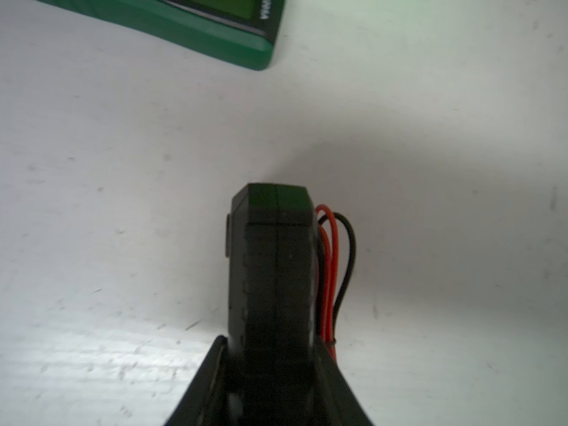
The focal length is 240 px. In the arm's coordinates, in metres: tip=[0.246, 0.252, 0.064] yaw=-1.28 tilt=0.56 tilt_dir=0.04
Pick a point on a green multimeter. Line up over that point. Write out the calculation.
Green multimeter: pixel (230, 30)
Spot straight below the gripper: (267, 347)
Gap right in the picture ~ -0.017 m
Gap up in the picture ~ 0.146 m
Picture right, in the arm's axes = (cos(yaw), sin(yaw)) = (cos(-1.28), sin(-1.28)) = (0.287, -0.958)
Picture up, in the arm's axes = (-sin(yaw), cos(yaw)) = (0.958, 0.287)
Move = gap right * picture right + gap up * picture up = -0.017 * (0.287, -0.958) + 0.146 * (0.958, 0.287) = (0.135, 0.058) m
Goal = tip + move = (0.246, 0.252) + (0.135, 0.058) = (0.381, 0.310) m
Length of the move = sqrt(0.135**2 + 0.058**2) = 0.147 m
Lined up before the move (within 0.02 m)? 0.147 >= 0.02, so no
